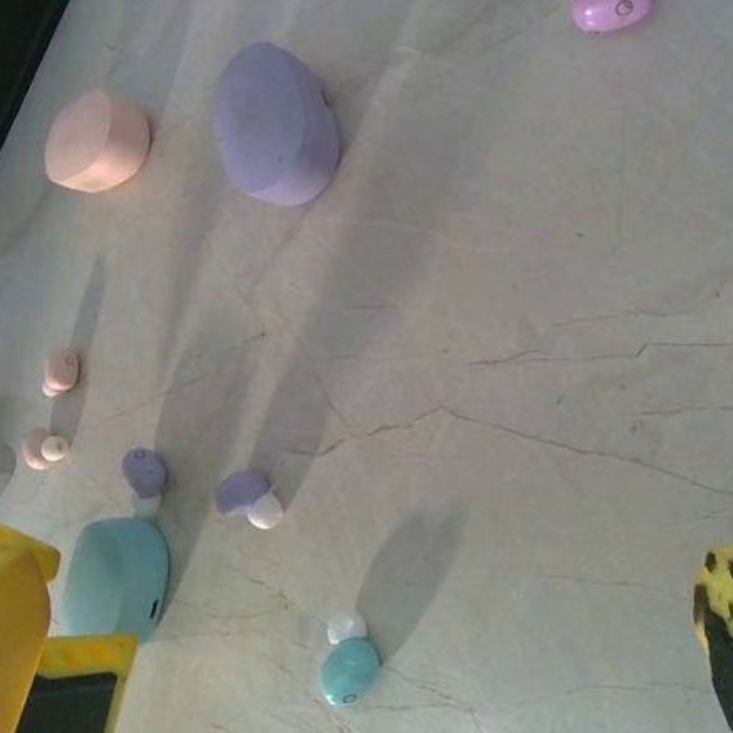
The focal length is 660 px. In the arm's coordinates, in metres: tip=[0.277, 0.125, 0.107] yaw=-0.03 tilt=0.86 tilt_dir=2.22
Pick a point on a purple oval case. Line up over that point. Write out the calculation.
Purple oval case: pixel (275, 122)
Going straight down, the gripper lands at: (589, 520)
Offset right in the picture ≈ -0.087 m
Offset up in the picture ≈ 0.128 m
Picture right, in the arm's axes = (cos(yaw), sin(yaw)) = (cos(-0.03), sin(-0.03)) = (1.000, -0.030)
Picture up, in the arm's axes = (-sin(yaw), cos(yaw)) = (0.030, 1.000)
Move = offset right * picture right + offset up * picture up = -0.087 * (1.000, -0.030) + 0.128 * (0.030, 1.000) = (-0.083, 0.131) m
Goal = tip + move = (0.277, 0.125) + (-0.083, 0.131) = (0.194, 0.256) m
Distance to move = sqrt((-0.083)^2 + 0.131^2) = 0.155 m
Lined up to begin with (within 0.02 m)? 0.155 >= 0.02, so no
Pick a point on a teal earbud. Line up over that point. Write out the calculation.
Teal earbud: pixel (351, 667)
Going straight down, the gripper lands at: (589, 520)
Offset right in the picture ≈ -0.073 m
Offset up in the picture ≈ -0.046 m
Picture right, in the arm's axes = (cos(yaw), sin(yaw)) = (cos(-0.03), sin(-0.03)) = (1.000, -0.030)
Picture up, in the arm's axes = (-sin(yaw), cos(yaw)) = (0.030, 1.000)
Move = offset right * picture right + offset up * picture up = -0.073 * (1.000, -0.030) + (-0.046) * (0.030, 1.000) = (-0.074, -0.044) m
Goal = tip + move = (0.277, 0.125) + (-0.074, -0.044) = (0.203, 0.081) m
Distance to move = sqrt((-0.074)^2 + (-0.044)^2) = 0.086 m
Lined up to begin with (within 0.02 m)? 0.086 >= 0.02, so no
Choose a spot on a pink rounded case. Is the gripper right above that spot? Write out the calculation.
Pink rounded case: pixel (97, 142)
Going straight down, the gripper lands at: (589, 520)
Offset right in the picture ≈ -0.200 m
Offset up in the picture ≈ 0.158 m
Picture right, in the arm's axes = (cos(yaw), sin(yaw)) = (cos(-0.03), sin(-0.03)) = (1.000, -0.030)
Picture up, in the arm's axes = (-sin(yaw), cos(yaw)) = (0.030, 1.000)
Move = offset right * picture right + offset up * picture up = -0.200 * (1.000, -0.030) + 0.158 * (0.030, 1.000) = (-0.195, 0.164) m
Goal = tip + move = (0.277, 0.125) + (-0.195, 0.164) = (0.082, 0.289) m
Distance to move = sqrt((-0.195)^2 + 0.164^2) = 0.255 m
Lined up (within 0.02 m)? 0.255 >= 0.02, so no
